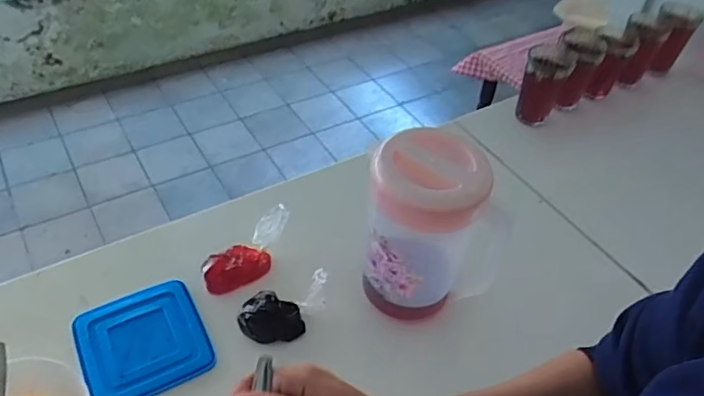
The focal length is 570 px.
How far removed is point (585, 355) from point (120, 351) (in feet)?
1.639

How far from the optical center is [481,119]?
98.9 cm

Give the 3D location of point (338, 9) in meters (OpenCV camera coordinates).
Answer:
(-0.066, -0.899, 2.715)

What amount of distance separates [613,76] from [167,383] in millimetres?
899

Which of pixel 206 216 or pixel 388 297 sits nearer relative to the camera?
pixel 388 297

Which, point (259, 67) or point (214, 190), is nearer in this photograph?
point (214, 190)

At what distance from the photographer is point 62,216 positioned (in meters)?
1.759

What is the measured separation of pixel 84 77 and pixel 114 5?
11.74 inches

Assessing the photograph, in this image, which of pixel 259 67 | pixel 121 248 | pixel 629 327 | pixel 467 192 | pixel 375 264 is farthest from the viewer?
pixel 259 67

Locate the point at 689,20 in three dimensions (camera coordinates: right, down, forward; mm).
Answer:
(641, -337, 1084)

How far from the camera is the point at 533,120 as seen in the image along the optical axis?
1.016m

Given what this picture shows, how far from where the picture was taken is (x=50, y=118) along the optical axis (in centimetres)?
204.9

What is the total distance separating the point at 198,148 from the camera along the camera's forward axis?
1.998 metres

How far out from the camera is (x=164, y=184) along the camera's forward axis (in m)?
1.862

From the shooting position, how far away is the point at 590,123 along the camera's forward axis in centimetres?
104.8

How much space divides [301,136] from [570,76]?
1.251 m

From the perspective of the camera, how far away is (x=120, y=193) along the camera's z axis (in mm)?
1849

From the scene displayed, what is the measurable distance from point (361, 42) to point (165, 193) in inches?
50.52

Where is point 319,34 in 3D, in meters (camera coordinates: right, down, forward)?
(-0.152, -0.776, 2.699)

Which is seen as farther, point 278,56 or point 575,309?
point 278,56

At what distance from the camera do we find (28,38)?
2.025 meters

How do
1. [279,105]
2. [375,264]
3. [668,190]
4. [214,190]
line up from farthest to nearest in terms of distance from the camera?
1. [279,105]
2. [214,190]
3. [668,190]
4. [375,264]

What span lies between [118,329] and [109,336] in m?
0.013
